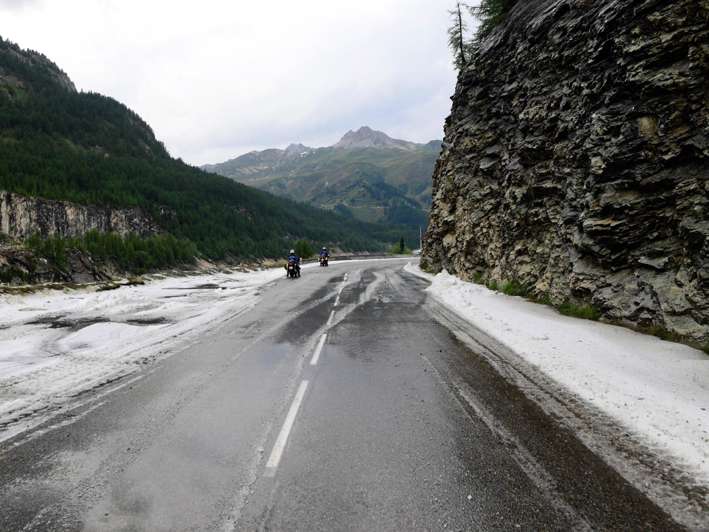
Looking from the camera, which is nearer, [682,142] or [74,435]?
[74,435]

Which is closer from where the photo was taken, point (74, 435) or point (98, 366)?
point (74, 435)

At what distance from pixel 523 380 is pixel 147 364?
6.89 m

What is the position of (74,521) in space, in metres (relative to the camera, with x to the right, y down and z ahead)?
(-2.22, 2.03, 2.80)

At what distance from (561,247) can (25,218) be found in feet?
261

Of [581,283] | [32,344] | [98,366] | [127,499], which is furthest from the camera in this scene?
[581,283]

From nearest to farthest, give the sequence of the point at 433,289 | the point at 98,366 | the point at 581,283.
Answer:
the point at 98,366 < the point at 581,283 < the point at 433,289

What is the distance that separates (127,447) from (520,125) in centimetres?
1781

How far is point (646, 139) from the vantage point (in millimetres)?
9366

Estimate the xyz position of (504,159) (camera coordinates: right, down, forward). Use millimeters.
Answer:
(7843, -5565, 19125)

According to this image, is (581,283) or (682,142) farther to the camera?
(581,283)

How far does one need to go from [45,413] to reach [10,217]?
76322 mm

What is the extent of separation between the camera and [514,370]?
660 centimetres

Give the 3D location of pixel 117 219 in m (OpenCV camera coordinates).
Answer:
(-51.09, -9.95, 76.06)

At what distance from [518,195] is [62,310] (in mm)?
18418

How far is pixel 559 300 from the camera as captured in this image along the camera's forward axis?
1246 cm

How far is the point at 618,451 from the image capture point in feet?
13.0

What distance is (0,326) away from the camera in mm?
9607

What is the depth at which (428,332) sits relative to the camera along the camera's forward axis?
982 centimetres

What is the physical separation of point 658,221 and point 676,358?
4067 millimetres

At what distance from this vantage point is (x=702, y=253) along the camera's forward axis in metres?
7.59

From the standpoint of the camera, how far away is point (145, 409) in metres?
4.93

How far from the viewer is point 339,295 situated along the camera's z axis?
1763cm
